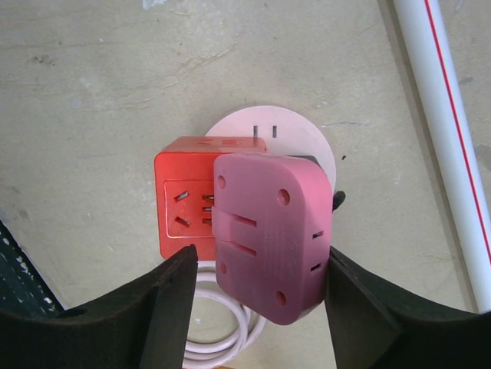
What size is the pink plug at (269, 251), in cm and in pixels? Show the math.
Real size ≈ 6.3 cm
Edge pixels: (267, 318), (274, 156)
Size in the image = √((274 − 267)² + (318 − 156)²) = 162 px
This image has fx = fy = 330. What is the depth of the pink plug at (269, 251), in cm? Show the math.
Depth = focal length × real size ÷ size in the image = 330 × 6.3 ÷ 162 = 12.8 cm
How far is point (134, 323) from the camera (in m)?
0.07
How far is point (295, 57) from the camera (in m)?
0.24
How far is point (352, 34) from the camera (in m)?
0.24
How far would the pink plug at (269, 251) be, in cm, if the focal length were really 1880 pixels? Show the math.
Depth = focal length × real size ÷ size in the image = 1880 × 6.3 ÷ 162 = 73.1 cm
